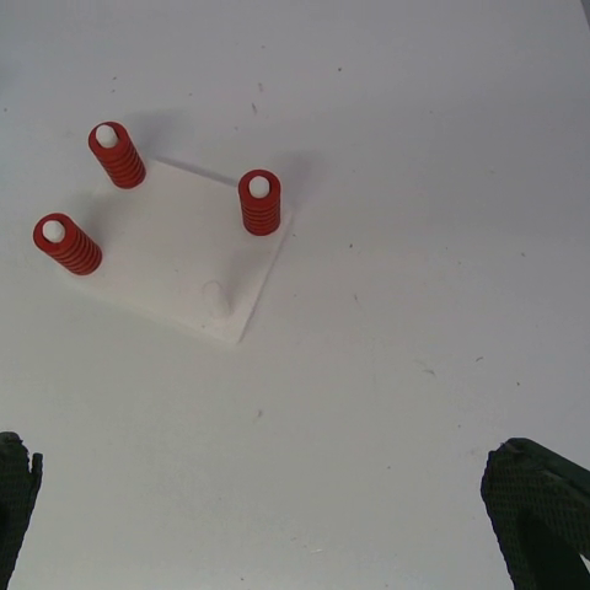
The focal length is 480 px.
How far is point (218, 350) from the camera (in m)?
0.37
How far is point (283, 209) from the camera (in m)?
0.40
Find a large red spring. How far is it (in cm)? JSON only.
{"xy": [112, 146], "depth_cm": 35.6}
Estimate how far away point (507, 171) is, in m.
0.41
